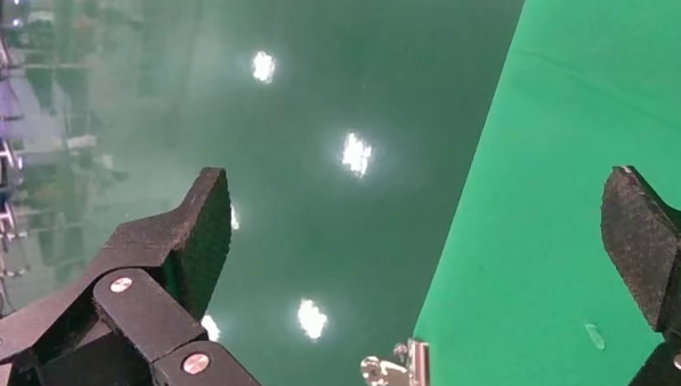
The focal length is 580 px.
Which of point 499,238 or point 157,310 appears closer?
point 157,310

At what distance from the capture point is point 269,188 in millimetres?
582

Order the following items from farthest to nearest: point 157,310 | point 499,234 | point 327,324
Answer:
point 327,324
point 499,234
point 157,310

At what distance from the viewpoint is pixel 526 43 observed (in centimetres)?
32.1

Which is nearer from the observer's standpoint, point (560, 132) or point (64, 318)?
point (64, 318)

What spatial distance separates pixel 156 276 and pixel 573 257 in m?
0.265

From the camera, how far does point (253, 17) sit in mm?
562

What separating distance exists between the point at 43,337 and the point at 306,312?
468 millimetres

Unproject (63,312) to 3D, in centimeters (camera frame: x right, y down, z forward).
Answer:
(-4.8, 2.1, 10.7)

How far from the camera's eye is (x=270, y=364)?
0.638 meters

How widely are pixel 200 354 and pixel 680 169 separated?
25.7 centimetres

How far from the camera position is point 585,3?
0.946 ft

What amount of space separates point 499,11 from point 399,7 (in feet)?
0.280

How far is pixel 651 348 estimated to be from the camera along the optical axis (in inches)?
11.58

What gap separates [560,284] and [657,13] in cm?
15.7

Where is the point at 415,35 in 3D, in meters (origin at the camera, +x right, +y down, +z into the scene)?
(0.052, -0.108, 0.387)

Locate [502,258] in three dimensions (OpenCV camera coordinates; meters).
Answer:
(0.103, 0.041, 0.363)

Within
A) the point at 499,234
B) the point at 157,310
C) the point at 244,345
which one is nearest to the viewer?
the point at 157,310

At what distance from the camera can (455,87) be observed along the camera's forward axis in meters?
0.368

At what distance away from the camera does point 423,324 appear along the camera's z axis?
431mm

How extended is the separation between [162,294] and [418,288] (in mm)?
340

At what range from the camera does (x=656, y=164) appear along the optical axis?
275 mm

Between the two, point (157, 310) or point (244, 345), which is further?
point (244, 345)
